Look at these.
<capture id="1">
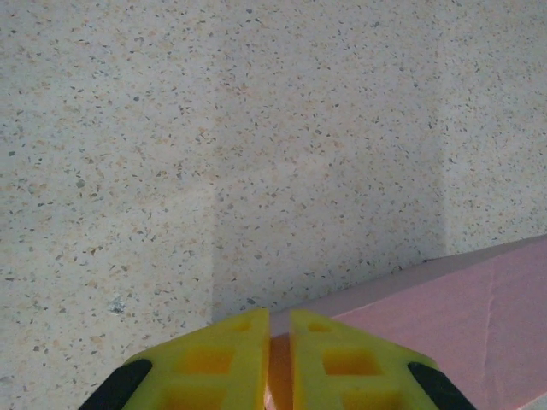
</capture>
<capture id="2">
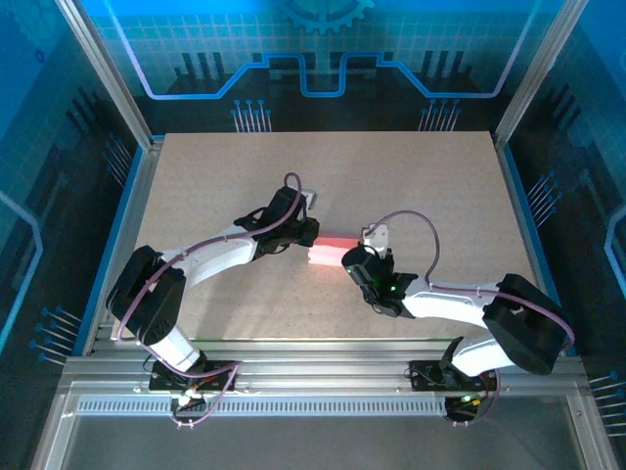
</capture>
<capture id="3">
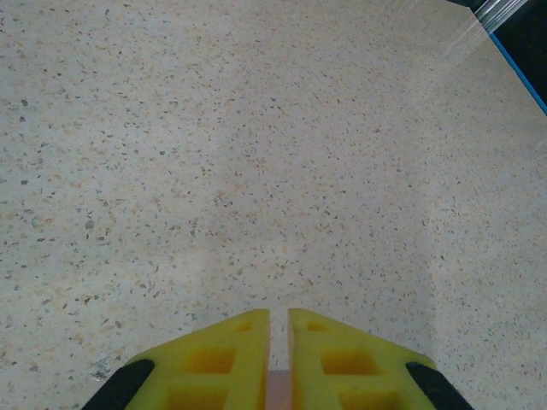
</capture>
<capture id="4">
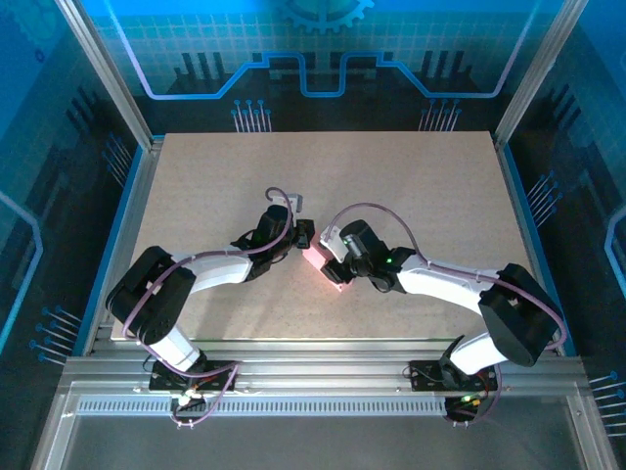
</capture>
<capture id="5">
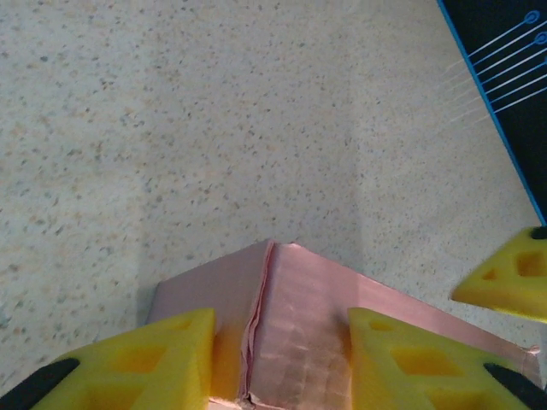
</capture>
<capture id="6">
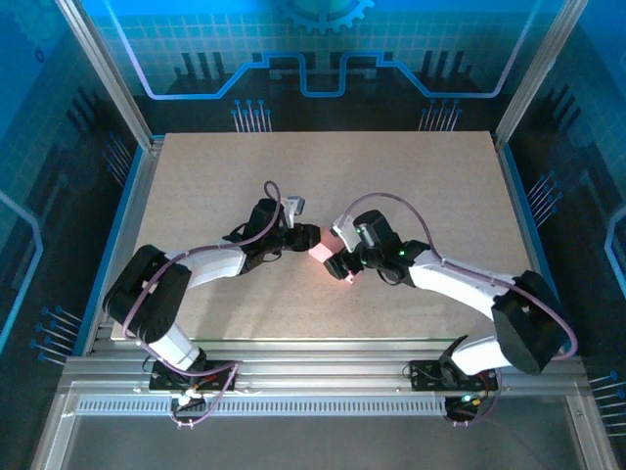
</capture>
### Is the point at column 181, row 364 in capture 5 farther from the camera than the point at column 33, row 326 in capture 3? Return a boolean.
false

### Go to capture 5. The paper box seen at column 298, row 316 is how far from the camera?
8.5cm

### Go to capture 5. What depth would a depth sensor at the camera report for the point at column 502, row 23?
54.5cm

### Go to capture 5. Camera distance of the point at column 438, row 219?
34.5cm

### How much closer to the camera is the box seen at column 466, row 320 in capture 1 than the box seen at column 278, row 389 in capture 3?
6.5cm

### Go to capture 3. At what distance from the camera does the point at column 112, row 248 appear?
17.5cm

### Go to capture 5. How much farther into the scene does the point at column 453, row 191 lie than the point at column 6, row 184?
24.0cm

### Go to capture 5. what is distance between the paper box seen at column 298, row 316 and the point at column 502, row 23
67.7cm

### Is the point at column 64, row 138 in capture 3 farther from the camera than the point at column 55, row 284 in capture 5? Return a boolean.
true

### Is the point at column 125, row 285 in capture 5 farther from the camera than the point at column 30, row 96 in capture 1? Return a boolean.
false

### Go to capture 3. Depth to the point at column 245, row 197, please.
22.3cm

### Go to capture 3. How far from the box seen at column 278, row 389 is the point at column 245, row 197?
11.6cm

